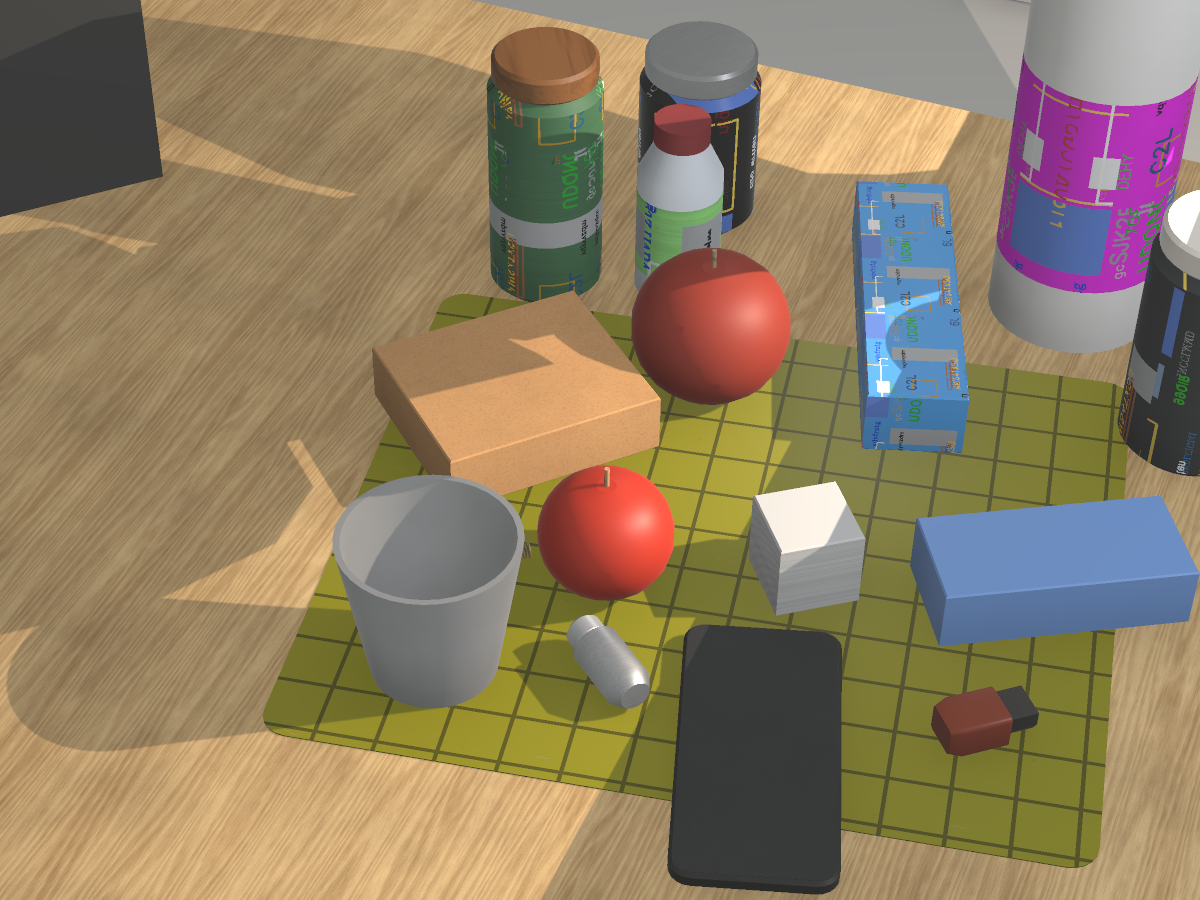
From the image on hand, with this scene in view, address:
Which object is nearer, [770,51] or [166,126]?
[166,126]

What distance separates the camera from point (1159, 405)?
119.2 centimetres

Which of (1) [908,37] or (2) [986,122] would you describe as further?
(1) [908,37]

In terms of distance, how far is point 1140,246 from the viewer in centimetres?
125.4

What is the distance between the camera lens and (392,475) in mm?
1210

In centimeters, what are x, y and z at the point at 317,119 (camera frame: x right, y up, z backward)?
(-17.0, 19.9, -145.7)

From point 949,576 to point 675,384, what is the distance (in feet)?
0.62

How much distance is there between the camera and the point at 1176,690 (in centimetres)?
110.4

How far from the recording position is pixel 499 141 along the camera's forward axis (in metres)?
1.26

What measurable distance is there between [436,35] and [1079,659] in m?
0.64

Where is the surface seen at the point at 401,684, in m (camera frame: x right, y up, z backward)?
(-0.089, -0.105, -1.079)

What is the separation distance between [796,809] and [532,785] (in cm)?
11.6

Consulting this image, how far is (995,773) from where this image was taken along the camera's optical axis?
1.06 metres

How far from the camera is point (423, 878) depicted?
1016 mm

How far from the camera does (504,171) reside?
1.26 metres

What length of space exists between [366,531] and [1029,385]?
38.4 centimetres

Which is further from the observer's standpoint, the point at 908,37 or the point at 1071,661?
the point at 908,37
